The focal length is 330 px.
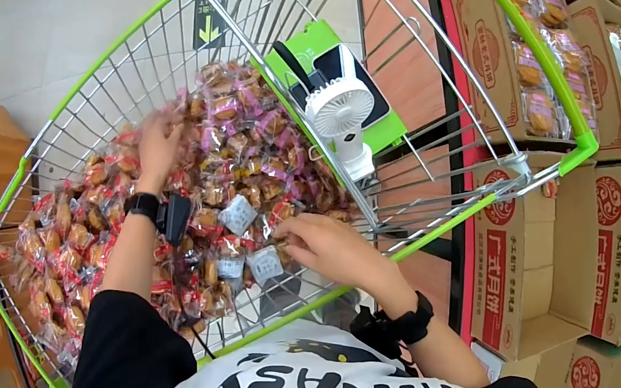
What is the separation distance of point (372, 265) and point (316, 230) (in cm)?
7.3

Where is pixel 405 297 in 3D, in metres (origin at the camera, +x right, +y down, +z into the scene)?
(0.099, 0.106, 0.325)

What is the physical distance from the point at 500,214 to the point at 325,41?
45.0 centimetres

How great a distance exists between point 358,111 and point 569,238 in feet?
1.999

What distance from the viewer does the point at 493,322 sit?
56.4 centimetres

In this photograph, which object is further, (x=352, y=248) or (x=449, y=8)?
(x=449, y=8)

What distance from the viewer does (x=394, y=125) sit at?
0.567m

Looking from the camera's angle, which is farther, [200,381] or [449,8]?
[449,8]

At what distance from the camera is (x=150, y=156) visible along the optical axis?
45.5 centimetres

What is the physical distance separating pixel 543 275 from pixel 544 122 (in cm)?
39.4

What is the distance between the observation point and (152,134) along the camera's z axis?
18.35 inches

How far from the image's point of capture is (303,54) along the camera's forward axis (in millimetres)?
557

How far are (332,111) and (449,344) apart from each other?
0.304 m

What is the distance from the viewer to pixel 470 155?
0.639 m

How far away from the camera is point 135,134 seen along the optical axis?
23.50 inches

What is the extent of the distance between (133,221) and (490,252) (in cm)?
63.0

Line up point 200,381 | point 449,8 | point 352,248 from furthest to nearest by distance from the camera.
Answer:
point 449,8 → point 352,248 → point 200,381

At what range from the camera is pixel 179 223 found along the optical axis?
17.35 inches

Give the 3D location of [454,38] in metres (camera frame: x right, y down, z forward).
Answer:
(0.327, -0.362, 0.655)

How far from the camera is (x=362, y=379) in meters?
0.241

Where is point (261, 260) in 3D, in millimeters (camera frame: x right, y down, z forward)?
(-97, 130, 645)

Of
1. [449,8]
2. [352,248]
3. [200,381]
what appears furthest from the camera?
[449,8]
